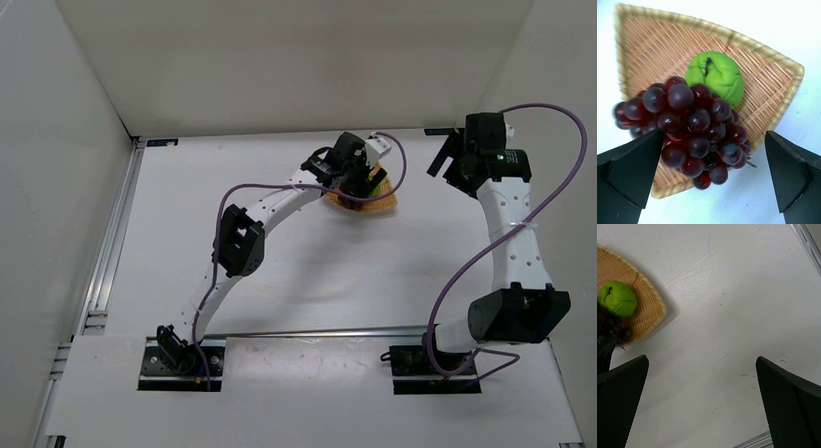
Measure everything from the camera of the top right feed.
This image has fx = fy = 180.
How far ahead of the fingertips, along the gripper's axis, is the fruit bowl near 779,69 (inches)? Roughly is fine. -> 4 in
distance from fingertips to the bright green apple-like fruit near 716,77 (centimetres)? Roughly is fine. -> 6 cm
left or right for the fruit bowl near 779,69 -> Right
